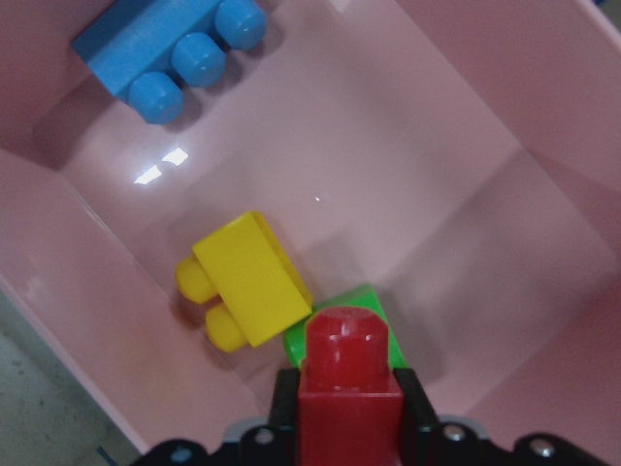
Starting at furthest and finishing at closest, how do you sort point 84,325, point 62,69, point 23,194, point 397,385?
point 62,69 → point 23,194 → point 84,325 → point 397,385

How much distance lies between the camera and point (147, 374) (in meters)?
0.207

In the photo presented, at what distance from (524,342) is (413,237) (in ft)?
0.299

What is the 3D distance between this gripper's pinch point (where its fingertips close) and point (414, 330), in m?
0.123

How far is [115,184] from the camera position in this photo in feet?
0.903

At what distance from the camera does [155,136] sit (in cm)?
27.5

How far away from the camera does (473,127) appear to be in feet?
0.885

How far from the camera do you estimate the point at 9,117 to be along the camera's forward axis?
10.03 inches

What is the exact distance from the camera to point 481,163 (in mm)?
270

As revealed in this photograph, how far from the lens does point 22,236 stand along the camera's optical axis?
8.02 inches

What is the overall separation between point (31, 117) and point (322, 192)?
180 mm

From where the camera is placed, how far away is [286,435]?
0.114 meters

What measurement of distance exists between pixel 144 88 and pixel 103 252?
3.69 inches

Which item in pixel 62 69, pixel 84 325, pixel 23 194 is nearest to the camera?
pixel 84 325

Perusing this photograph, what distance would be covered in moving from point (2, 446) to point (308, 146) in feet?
0.881

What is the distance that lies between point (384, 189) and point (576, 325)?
0.450 ft

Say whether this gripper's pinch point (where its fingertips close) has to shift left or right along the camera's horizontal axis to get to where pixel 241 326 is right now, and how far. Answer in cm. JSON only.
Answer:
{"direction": "left", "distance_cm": 5.0}

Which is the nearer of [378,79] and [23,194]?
[23,194]

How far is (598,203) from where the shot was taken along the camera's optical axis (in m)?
0.247

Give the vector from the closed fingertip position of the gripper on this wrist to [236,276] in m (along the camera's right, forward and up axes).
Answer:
(-0.053, 0.082, 0.034)

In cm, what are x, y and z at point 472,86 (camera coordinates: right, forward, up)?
(9.5, 26.8, 8.7)

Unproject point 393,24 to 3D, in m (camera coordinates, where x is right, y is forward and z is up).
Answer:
(0.048, 0.269, 0.124)

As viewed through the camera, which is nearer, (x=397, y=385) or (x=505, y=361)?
(x=397, y=385)

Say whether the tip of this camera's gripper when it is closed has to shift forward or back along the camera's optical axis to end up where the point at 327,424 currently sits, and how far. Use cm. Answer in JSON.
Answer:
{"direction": "back", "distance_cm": 2.6}

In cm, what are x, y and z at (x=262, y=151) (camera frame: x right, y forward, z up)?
(-3.0, 27.4, 4.9)

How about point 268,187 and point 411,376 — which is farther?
point 268,187

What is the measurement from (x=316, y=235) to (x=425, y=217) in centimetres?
6.6
